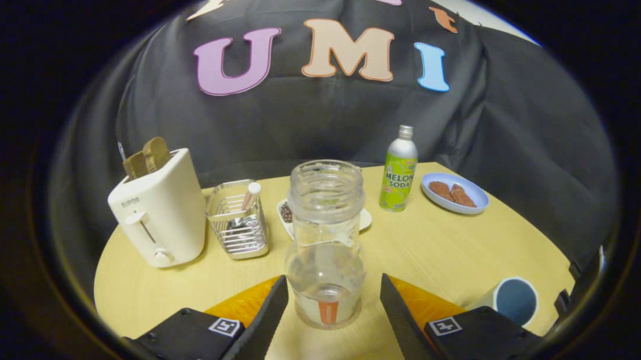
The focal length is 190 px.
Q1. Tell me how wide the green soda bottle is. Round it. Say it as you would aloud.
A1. Six centimetres

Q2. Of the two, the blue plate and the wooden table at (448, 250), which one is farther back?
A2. The blue plate

